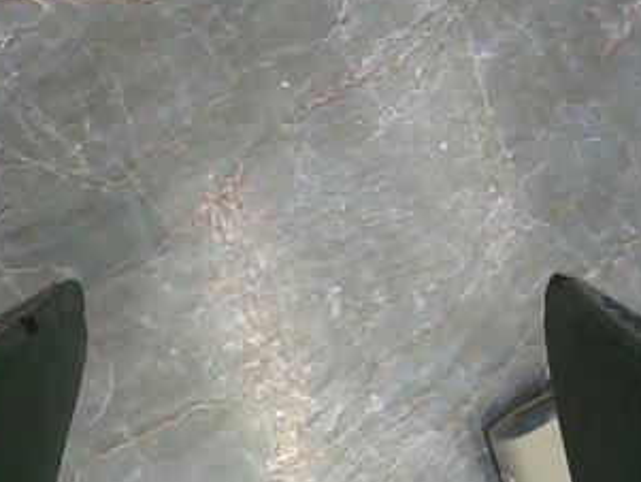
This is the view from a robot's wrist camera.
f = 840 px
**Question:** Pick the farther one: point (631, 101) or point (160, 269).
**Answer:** point (631, 101)

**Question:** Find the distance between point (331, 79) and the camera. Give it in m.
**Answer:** 0.277 meters

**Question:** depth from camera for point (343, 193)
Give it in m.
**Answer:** 0.281 meters

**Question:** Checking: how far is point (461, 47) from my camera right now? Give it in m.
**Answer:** 0.296 meters

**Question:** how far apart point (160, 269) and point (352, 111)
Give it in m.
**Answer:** 0.083 meters

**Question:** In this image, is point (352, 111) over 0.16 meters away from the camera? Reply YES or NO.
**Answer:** YES

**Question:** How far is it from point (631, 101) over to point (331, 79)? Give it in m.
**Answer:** 0.131 meters

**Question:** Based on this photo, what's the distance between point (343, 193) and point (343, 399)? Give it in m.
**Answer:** 0.070 meters

